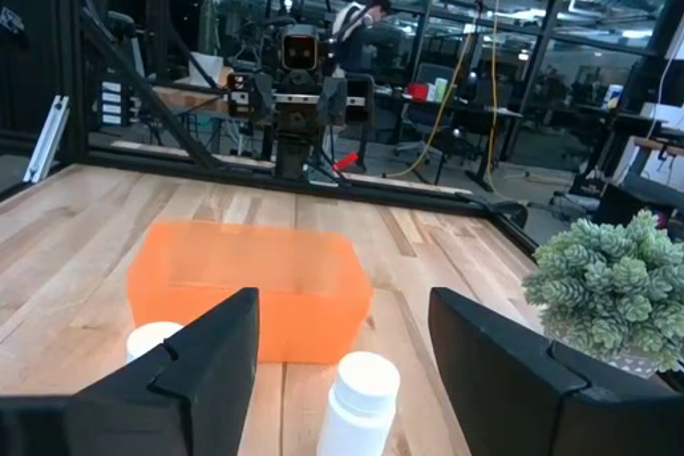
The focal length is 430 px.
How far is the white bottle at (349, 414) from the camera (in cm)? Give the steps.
Actual size ~ 3.6 cm
Endpoints: (327, 410), (390, 423)
Apparent size = sqrt((390 - 327)**2 + (423 - 410)**2) = 64 px
Distance = focal length * actual size / apparent size = 430 * 3.6 / 64 = 24.2 cm
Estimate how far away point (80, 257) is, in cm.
44.4
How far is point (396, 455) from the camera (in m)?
0.279
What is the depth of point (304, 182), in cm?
74.7
